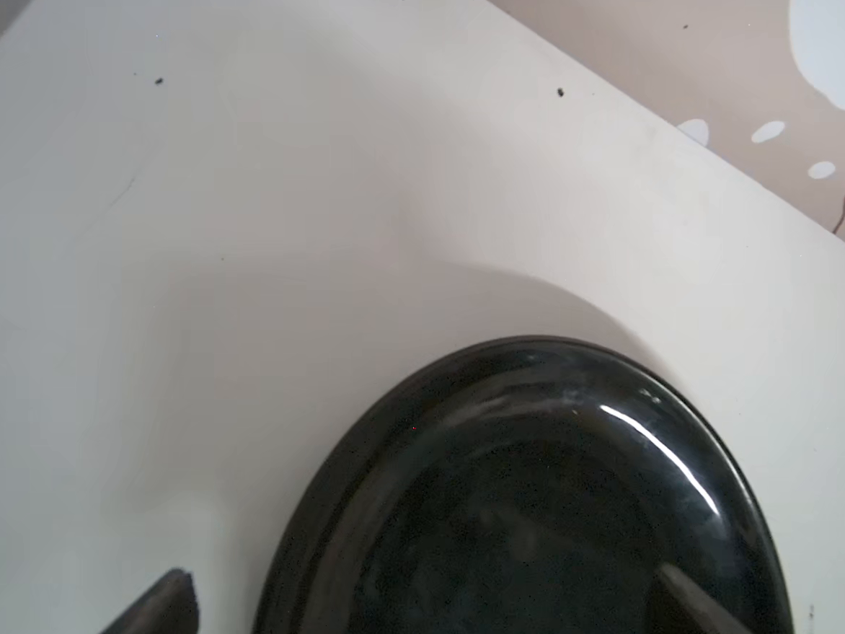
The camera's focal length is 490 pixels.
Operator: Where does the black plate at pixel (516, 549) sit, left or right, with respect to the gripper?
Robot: right
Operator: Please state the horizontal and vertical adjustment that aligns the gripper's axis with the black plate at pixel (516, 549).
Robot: right: 2.8cm and down: 2.5cm
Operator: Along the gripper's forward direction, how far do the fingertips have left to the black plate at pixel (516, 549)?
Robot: approximately 2.9cm
